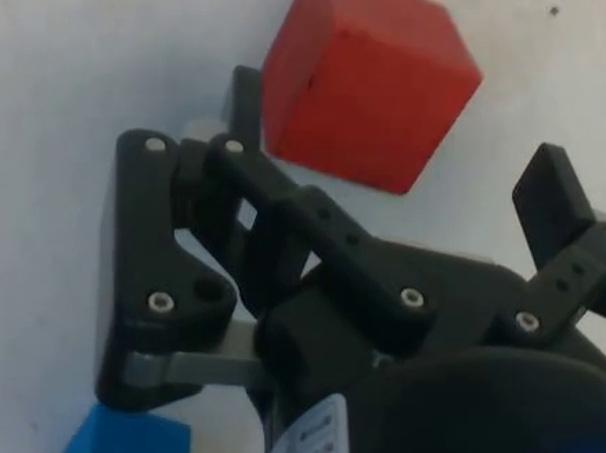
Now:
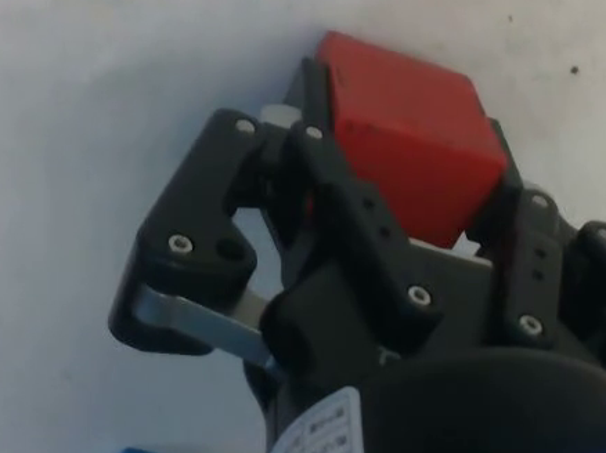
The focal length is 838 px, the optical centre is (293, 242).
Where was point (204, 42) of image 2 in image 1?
out of view
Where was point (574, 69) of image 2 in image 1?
[554, 10]
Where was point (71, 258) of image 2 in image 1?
[49, 196]
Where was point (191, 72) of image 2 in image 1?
[178, 0]
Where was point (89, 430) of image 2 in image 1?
[60, 381]
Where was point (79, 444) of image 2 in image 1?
[50, 396]
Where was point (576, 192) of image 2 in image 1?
[551, 138]
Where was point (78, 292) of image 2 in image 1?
[54, 232]
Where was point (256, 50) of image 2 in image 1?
out of view
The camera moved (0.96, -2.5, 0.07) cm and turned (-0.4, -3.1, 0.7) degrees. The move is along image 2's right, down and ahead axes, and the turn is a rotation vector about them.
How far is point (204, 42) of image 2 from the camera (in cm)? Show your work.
In image 1: out of view, so can't triangulate
Depth by eye ≈ 26.7 cm
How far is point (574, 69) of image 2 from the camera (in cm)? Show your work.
In image 1: (554, 10)
Lens distortion: small
With the camera's turn undone = (554, 10) rotated by (0.4, 3.1, -0.7) degrees = (602, -4)
Parallax in y = -4 - 69 = -73 px
Pixels from centre = -4 - 242 = -246 px
Depth = (focal length * move down - pixels from centre * move ahead) / parallax = (838 * (-2.5) - (-246) * 0.07) / (-73) = (-2095 - (-17.22)) / (-73) = -2077.78 / (-73) = 28.5 cm
